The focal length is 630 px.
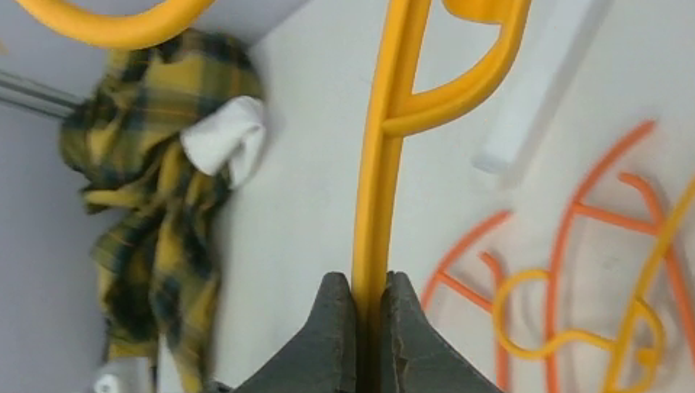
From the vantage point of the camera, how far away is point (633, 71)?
41.4 cm

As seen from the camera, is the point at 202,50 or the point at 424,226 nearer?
the point at 424,226

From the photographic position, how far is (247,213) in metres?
0.73

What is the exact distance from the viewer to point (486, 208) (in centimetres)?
47.8

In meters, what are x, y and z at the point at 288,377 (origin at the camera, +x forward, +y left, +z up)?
(0.085, 0.008, -0.025)

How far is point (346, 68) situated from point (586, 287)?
13.81 inches

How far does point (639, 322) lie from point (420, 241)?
19.4 centimetres

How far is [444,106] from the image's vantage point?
124 mm

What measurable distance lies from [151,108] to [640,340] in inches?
21.99

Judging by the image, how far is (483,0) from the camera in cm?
13.0

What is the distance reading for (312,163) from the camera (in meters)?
0.66

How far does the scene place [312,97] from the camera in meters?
0.68

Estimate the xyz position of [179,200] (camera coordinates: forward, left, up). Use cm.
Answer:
(73.9, 19.5, -0.5)

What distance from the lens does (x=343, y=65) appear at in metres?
0.66

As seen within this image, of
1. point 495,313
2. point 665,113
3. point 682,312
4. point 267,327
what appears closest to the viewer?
point 682,312

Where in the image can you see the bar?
(392,154)

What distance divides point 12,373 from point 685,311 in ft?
2.41

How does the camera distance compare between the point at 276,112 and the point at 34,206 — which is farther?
the point at 34,206
